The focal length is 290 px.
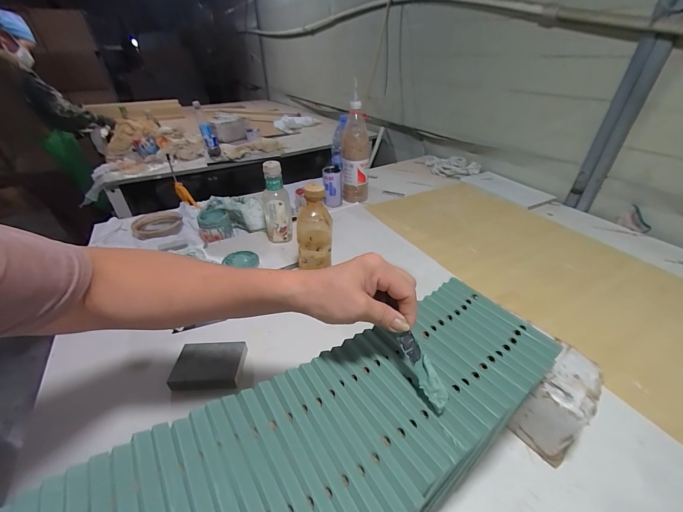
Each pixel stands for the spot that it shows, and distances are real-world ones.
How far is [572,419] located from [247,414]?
343 mm

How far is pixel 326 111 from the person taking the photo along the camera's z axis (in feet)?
7.634

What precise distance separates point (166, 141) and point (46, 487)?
1598 millimetres

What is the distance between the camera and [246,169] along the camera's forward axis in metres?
1.434

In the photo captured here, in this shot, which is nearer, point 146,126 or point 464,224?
point 464,224

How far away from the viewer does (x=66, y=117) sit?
1.548 meters

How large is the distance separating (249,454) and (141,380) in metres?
0.325

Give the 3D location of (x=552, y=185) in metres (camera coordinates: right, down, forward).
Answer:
(0.706, -0.235, 0.973)

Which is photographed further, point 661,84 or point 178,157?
point 178,157

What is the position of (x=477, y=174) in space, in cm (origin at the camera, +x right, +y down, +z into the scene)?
(53.5, -32.2, 114.3)

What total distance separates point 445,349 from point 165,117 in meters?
2.750

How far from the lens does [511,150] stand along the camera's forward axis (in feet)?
3.589

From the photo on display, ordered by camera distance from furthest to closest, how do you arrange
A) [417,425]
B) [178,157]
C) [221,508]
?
1. [178,157]
2. [417,425]
3. [221,508]

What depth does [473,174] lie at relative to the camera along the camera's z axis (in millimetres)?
1143

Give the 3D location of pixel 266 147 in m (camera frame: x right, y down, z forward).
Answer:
(-0.387, -0.561, 1.504)

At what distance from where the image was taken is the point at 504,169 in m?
1.120

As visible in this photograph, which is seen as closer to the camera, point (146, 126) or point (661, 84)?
point (661, 84)

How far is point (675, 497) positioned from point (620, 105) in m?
0.862

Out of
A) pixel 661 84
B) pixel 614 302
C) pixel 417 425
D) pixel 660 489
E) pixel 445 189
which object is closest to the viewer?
pixel 417 425

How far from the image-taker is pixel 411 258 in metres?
0.692

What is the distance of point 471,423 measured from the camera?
25.6 cm

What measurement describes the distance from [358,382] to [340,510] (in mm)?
99

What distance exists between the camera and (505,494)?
335 millimetres
